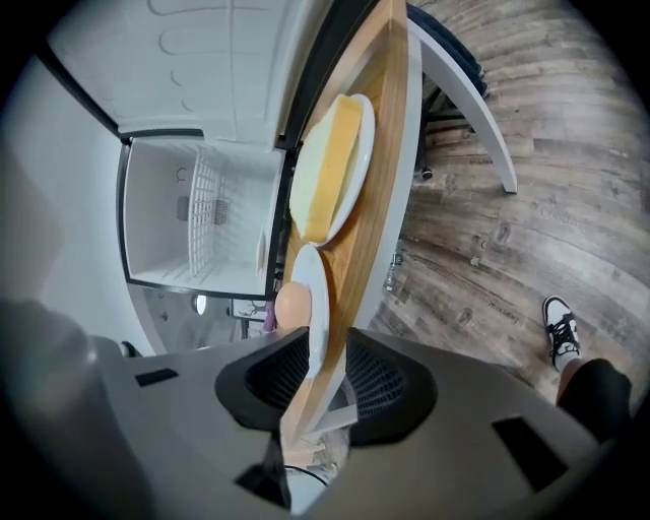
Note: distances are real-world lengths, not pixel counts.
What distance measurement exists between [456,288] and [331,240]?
0.714 m

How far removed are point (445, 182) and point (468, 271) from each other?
1.438 ft

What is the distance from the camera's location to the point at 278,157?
32.9 centimetres

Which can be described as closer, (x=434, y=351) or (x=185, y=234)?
(x=434, y=351)

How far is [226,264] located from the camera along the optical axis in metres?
0.495

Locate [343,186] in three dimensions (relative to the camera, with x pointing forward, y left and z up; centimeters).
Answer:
(10.2, -1.3, 4.9)

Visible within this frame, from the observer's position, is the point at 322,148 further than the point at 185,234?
No

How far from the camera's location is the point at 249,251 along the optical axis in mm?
554

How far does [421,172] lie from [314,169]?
0.904 meters

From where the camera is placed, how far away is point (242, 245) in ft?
1.769

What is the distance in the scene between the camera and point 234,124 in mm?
195

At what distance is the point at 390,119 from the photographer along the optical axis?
86 millimetres

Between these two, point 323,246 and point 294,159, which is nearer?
point 323,246

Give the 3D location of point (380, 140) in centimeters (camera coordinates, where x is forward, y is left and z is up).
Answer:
(9.0, -3.9, 8.2)

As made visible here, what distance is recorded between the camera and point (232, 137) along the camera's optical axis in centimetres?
20.1

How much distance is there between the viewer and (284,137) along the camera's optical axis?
0.818 ft

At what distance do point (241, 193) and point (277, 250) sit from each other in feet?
0.945
